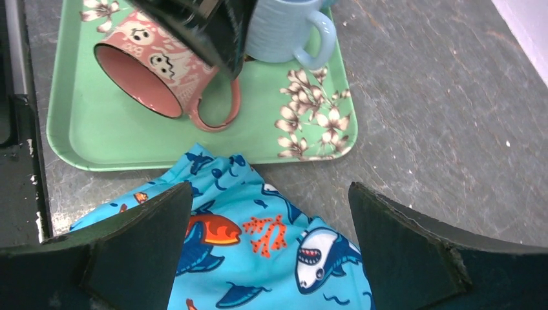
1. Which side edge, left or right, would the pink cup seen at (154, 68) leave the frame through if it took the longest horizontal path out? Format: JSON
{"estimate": "right"}
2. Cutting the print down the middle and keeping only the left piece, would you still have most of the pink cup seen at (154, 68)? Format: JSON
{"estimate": "yes"}
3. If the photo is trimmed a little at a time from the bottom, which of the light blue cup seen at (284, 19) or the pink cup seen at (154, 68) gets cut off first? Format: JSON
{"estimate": "the pink cup"}
